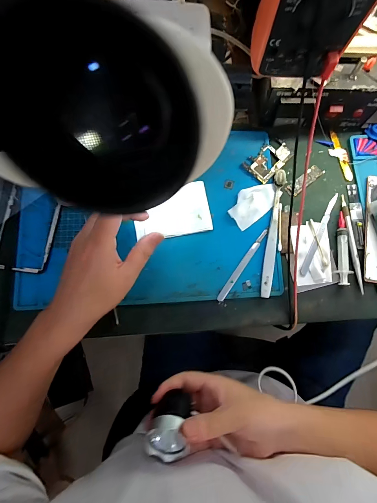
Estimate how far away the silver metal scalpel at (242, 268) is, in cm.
37.3
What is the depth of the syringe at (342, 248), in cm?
38.4
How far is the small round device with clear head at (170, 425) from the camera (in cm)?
26.5
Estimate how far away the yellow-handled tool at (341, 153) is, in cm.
41.9
